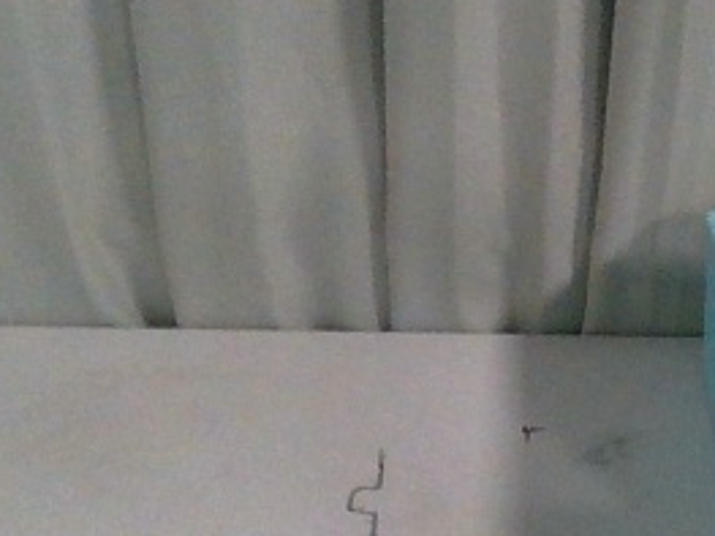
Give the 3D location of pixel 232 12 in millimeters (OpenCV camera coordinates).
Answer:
(-62, -130, 586)

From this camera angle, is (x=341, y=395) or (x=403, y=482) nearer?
(x=403, y=482)

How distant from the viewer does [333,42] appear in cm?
60.2

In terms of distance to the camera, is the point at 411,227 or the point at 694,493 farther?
the point at 411,227

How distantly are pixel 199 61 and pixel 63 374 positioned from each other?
0.201 metres

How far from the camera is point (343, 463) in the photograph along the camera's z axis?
1.847 feet

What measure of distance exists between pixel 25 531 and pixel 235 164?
0.229 m

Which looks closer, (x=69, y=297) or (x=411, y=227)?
(x=411, y=227)

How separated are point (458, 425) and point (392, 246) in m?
0.125

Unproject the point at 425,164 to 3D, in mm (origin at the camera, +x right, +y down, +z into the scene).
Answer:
(40, -57, 620)

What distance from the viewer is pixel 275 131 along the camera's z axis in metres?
0.622

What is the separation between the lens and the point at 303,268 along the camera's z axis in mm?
676

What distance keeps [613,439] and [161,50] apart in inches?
12.48

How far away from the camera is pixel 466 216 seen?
63.4 centimetres

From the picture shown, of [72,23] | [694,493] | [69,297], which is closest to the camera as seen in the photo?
[694,493]

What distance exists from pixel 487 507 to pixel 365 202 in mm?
207

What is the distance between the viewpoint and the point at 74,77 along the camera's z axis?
0.626 meters

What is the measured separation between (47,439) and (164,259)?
5.31 inches

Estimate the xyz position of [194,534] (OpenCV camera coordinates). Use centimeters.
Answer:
(-7.7, 12.7, 52.0)

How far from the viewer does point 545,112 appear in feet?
1.964

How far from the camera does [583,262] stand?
0.647 m

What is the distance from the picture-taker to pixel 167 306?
2.326ft

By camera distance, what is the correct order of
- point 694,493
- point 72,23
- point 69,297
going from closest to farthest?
point 694,493
point 72,23
point 69,297
